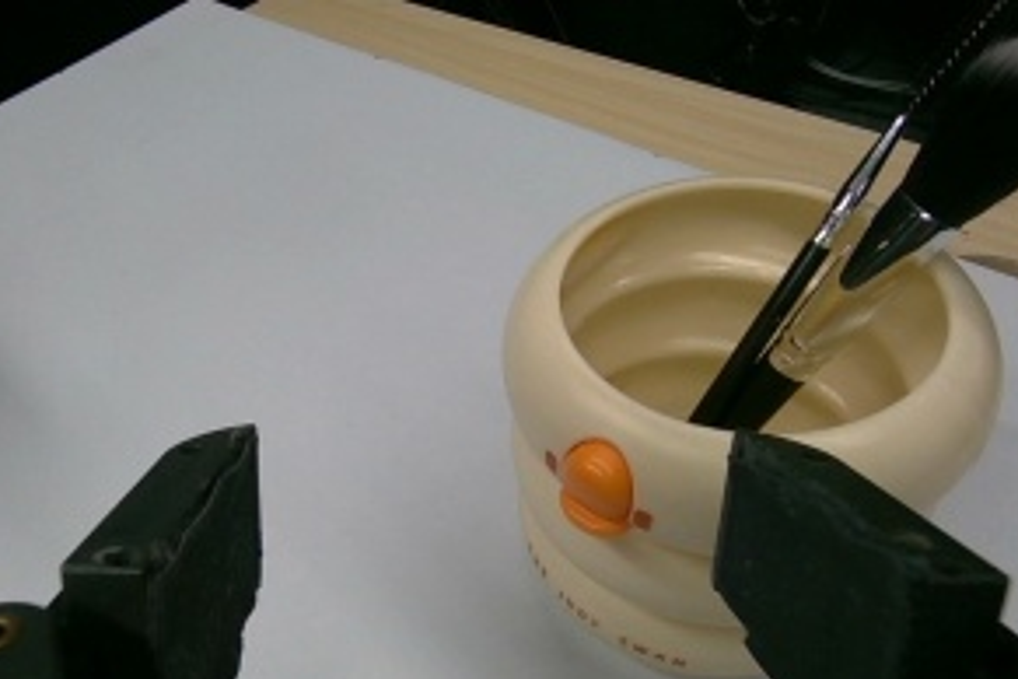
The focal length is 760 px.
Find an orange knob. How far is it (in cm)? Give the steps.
Position in the image: (596, 484)
Edges: (580, 439), (611, 532)
Span in pixels = √((611 - 580)² + (532 - 439)²) = 98 px
Physical span ≈ 2.1 cm
Depth = focal length × physical span / span in pixels = 760 × 2.1 / 98 = 16.3 cm
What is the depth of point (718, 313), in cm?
21.3
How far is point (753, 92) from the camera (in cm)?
146.5
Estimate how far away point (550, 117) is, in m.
0.393
